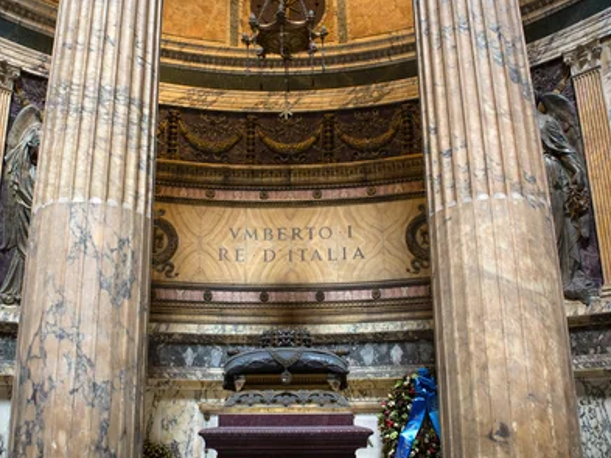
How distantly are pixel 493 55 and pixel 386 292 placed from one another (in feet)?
17.9

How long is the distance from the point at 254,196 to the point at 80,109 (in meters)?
5.76

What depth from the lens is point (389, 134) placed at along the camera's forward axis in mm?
10764

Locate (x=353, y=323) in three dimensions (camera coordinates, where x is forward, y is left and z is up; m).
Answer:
(10.18, -0.71, -1.42)

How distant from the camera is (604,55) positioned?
8.57 m

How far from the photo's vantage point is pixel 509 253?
4.79m

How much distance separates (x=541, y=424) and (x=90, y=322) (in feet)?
10.1

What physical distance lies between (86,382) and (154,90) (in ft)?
8.20

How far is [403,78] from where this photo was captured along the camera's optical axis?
11.0 metres

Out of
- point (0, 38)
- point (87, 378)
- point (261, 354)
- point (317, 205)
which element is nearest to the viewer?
point (87, 378)

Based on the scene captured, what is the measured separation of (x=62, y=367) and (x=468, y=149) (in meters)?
3.29

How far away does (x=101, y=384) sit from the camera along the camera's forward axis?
4.59 m

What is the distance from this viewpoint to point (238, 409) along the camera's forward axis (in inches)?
244

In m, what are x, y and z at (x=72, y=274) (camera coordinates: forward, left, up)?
(4.76, 1.67, -0.32)

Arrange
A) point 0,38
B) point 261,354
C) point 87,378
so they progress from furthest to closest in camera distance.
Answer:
point 0,38 > point 261,354 > point 87,378

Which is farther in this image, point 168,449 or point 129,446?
point 168,449

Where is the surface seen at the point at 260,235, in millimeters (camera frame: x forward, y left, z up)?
(10749, 720, -100)

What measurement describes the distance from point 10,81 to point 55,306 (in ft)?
16.6

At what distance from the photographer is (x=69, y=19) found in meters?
5.51

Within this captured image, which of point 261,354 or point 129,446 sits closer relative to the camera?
point 129,446

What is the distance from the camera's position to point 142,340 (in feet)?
16.3

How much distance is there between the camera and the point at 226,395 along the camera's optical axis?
9.47 metres

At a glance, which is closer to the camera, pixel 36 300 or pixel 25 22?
pixel 36 300
